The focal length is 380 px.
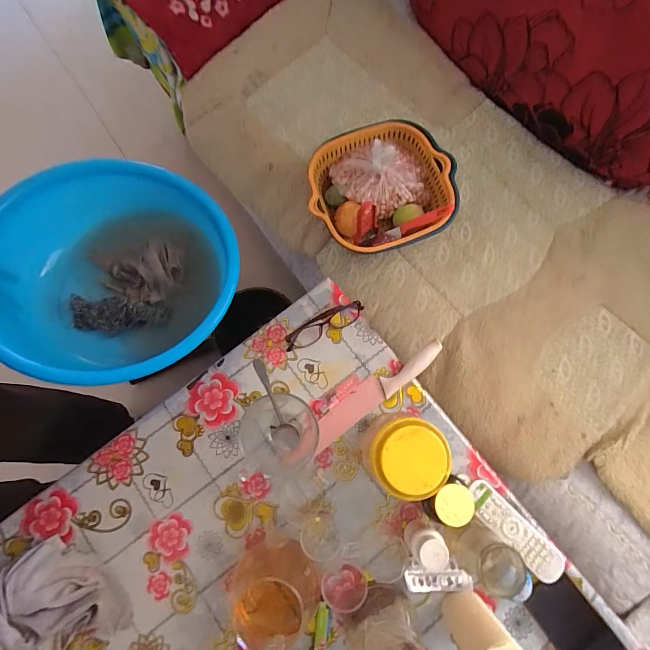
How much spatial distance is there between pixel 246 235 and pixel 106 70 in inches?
27.24

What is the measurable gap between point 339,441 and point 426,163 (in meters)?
0.522

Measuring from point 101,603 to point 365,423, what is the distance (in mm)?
430

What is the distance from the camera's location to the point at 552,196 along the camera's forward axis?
74.1 centimetres

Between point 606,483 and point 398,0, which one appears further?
point 398,0

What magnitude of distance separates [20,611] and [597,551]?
85.5cm

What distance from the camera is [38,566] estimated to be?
0.515 metres

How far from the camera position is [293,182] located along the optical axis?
2.584ft

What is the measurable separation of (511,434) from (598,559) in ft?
0.827

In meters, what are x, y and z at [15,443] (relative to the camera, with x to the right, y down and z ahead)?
(-0.537, 0.206, 0.665)

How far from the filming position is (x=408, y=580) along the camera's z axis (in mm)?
530

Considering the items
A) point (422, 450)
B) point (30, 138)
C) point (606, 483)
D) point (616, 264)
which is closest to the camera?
point (422, 450)

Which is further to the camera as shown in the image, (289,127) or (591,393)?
(289,127)

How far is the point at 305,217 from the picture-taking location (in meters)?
0.799

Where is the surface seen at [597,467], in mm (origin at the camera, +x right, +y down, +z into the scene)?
(445, 233, 626)

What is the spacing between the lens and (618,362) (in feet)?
2.246

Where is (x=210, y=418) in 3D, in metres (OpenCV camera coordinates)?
(-0.179, 0.146, 0.597)

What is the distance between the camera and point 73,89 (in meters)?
1.396

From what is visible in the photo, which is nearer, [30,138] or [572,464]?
[572,464]

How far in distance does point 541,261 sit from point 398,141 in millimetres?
352

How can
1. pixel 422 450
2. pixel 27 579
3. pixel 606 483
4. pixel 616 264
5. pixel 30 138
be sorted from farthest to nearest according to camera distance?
pixel 30 138, pixel 616 264, pixel 606 483, pixel 27 579, pixel 422 450

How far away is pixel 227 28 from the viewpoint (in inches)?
31.62

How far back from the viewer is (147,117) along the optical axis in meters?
1.320
